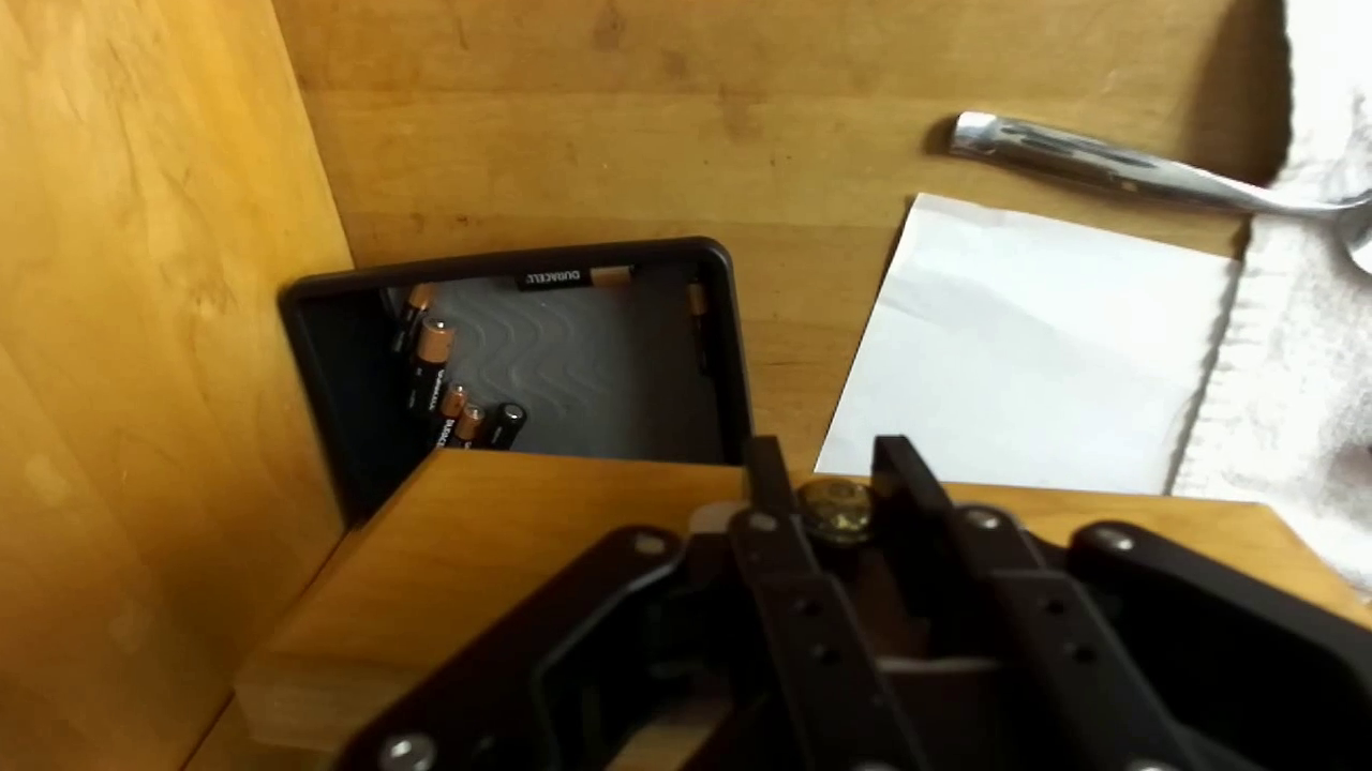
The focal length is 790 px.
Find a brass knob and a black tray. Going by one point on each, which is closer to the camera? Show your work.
Brass knob: at (836, 512), depth: about 15.3 cm
Black tray: at (504, 260), depth: about 27.9 cm
Depths: 15.3 < 27.9
Closer: brass knob
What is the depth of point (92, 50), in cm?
21.8
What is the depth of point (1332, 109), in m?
0.248
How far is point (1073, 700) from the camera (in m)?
0.080
